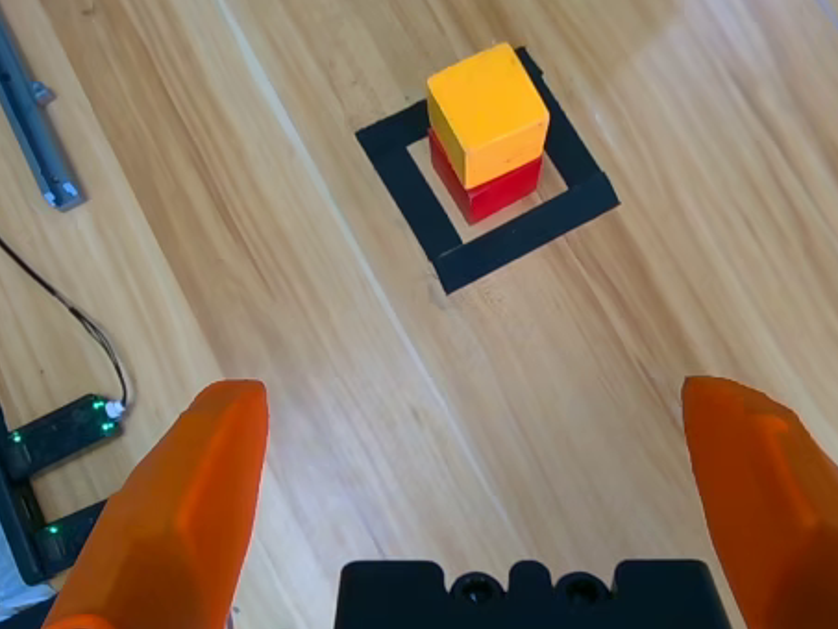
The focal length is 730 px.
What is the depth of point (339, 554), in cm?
35.3
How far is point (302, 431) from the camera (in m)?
0.362
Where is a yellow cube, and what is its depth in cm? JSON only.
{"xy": [487, 108], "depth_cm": 30.7}
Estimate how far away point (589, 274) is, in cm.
37.1
